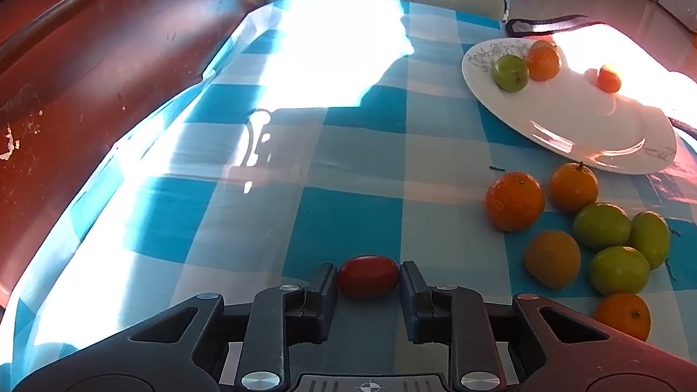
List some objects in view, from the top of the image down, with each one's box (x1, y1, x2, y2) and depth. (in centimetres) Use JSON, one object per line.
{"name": "white oval plate", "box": [462, 39, 677, 174], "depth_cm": 27.0}
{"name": "green fruit", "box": [491, 54, 529, 92], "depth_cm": 27.2}
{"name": "green fruit", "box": [573, 203, 631, 251], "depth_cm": 17.4}
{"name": "green fruit", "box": [629, 211, 671, 269], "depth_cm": 16.7}
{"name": "green fruit", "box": [589, 246, 651, 296], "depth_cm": 15.3}

